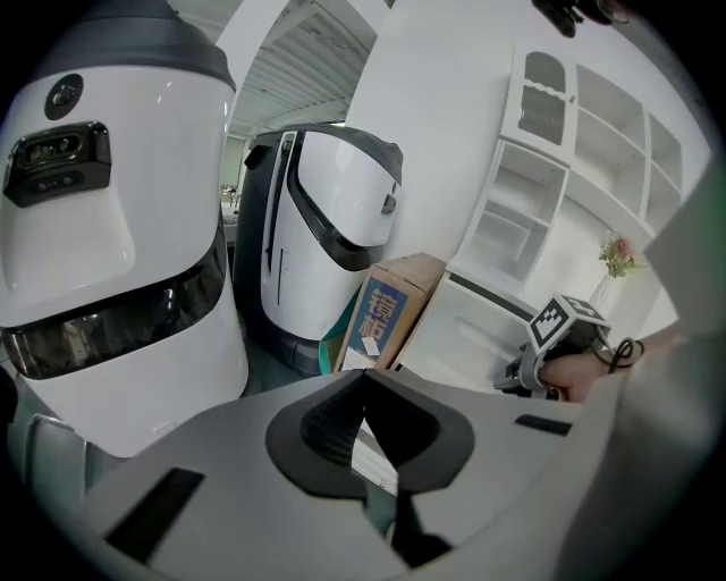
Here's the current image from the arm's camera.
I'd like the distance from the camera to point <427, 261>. 661 mm
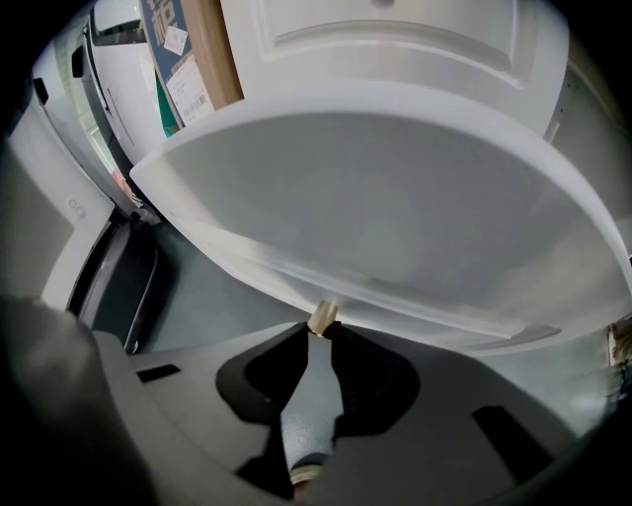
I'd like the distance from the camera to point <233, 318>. 287 mm
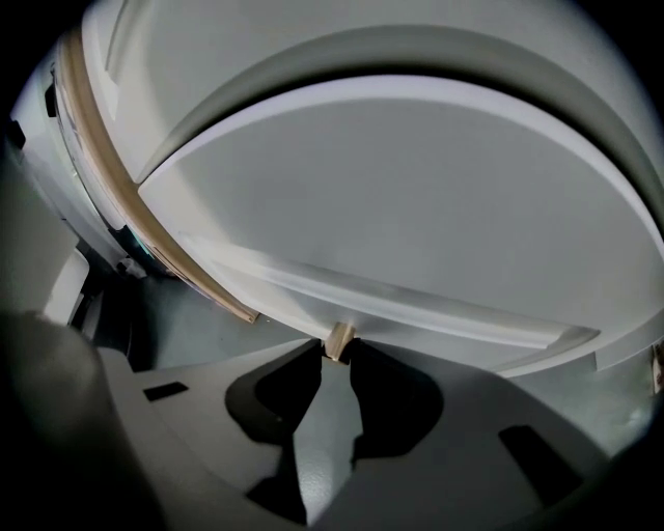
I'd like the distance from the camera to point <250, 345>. 275 mm
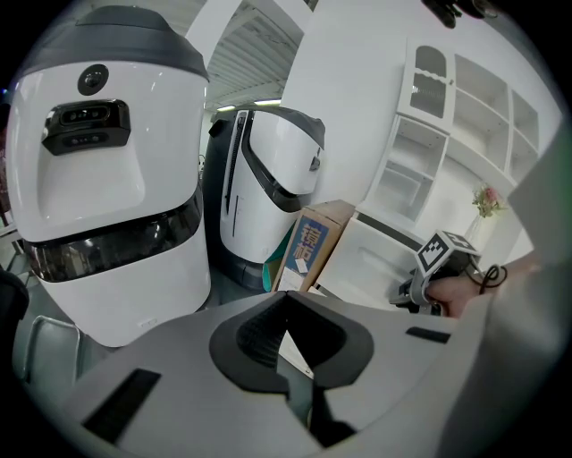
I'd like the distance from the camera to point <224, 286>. 824 mm
